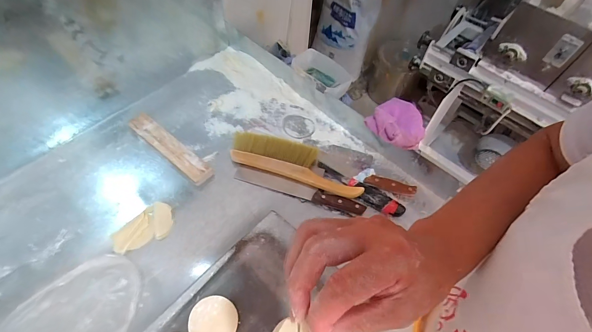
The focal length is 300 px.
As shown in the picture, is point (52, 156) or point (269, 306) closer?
point (269, 306)

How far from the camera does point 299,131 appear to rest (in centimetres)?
86.0

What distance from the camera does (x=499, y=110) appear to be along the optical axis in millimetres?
1319

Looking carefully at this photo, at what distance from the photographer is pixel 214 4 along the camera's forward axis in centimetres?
84.8

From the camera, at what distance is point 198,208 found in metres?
0.711

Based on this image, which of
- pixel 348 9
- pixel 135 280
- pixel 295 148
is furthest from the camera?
pixel 348 9

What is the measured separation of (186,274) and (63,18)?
574 millimetres

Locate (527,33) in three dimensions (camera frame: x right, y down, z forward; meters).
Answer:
(0.876, -0.502, 1.140)

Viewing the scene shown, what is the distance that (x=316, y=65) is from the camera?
92.5 cm

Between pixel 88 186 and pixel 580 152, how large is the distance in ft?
2.957

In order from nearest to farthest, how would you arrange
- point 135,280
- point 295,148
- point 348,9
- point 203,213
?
point 135,280, point 203,213, point 295,148, point 348,9

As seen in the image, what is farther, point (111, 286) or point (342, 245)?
point (111, 286)

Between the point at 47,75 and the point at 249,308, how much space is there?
0.892 metres

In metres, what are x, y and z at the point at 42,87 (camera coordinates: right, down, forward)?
(-0.736, -0.228, 0.876)

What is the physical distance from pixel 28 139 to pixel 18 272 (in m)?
0.333

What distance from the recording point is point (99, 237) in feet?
2.233

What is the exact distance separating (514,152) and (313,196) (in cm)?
43.1

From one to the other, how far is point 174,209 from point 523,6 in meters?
1.398

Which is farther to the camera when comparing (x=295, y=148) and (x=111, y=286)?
(x=295, y=148)

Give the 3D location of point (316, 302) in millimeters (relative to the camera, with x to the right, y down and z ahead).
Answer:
(14, 93, 206)

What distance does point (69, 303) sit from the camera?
1.860 feet

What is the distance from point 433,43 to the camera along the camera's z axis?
1.416 metres

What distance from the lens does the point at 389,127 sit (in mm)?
717
